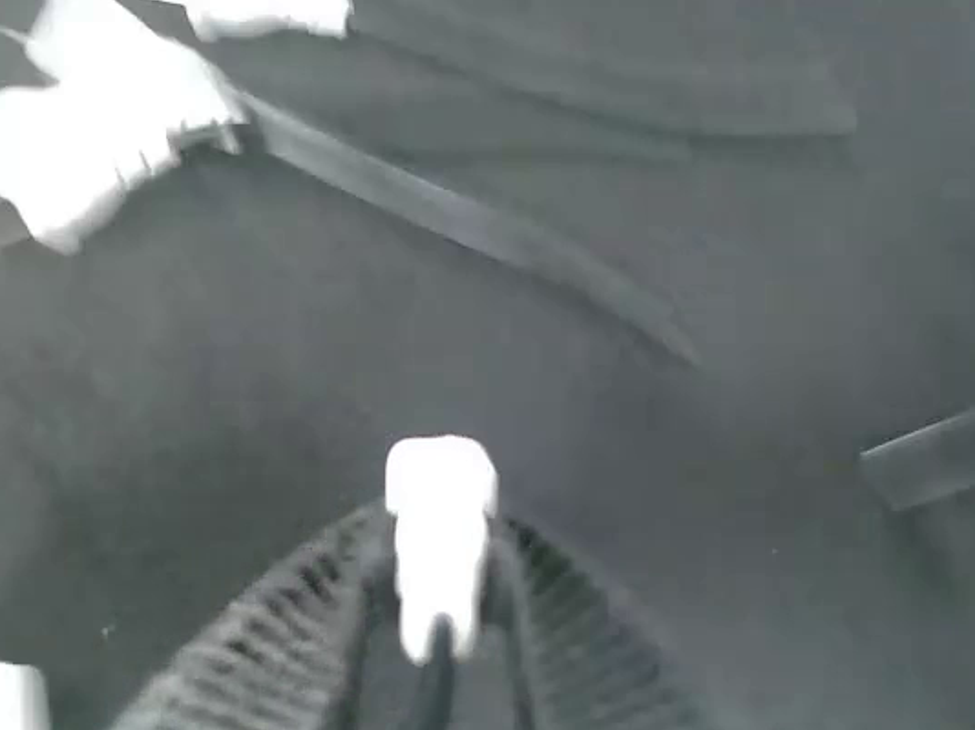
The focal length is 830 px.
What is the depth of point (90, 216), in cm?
19.9
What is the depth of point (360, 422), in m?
0.20
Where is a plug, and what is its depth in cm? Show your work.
Pixel: (439, 550)
Edge pixels: (393, 549), (488, 549)
Size in pixels = 488 - 393 = 95 px
Real size ≈ 1.4 cm
Depth = focal length · real size / size in pixels = 830 · 1.4 / 95 = 12.2 cm
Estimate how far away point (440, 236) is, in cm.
20.3
